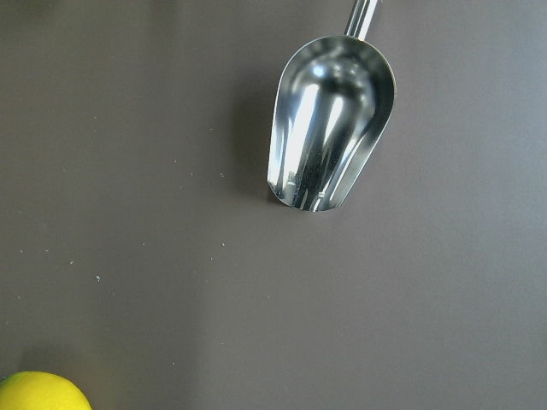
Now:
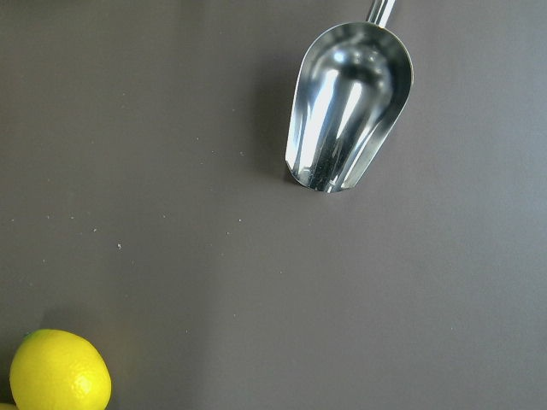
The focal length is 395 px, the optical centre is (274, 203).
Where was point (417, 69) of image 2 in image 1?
[400, 79]
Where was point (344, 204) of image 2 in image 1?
[330, 222]
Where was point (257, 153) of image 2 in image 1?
[238, 173]
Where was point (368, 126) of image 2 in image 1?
[352, 141]
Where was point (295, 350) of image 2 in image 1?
[287, 376]
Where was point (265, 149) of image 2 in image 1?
[246, 169]
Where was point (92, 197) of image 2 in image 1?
[67, 228]
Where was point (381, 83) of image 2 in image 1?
[363, 96]
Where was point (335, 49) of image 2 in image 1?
[314, 63]
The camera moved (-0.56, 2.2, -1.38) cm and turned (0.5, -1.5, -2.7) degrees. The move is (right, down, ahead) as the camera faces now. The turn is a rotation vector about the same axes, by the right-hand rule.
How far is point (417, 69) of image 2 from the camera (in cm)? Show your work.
In image 1: (400, 79)
Lens distortion: small
Corrected for the turn = (400, 79) rotated by (-0.5, 1.5, 2.7) degrees = (417, 88)
Parallax in y = 88 - 69 = 19 px
Pixels from centre = 88 - 203 = -115 px
Depth = (focal length · move down - pixels from centre · move ahead) / parallax = (395 · 2.2 - (-115) · (-1.38)) / 19 = (869 - 158.7) / 19 = 710.3 / 19 = 37.4 cm
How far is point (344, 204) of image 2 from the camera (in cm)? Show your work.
In image 1: (330, 222)
Lens distortion: small
Corrected for the turn = (330, 222) rotated by (-0.5, 1.5, 2.7) degrees = (340, 228)
Parallax in y = 228 - 204 = 24 px
Pixels from centre = 228 - 203 = 25 px
Depth = (focal length · move down - pixels from centre · move ahead) / parallax = (395 · 2.2 - 25 · (-1.38)) / 24 = (869 - (-34.5)) / 24 = 903.5 / 24 = 37.6 cm
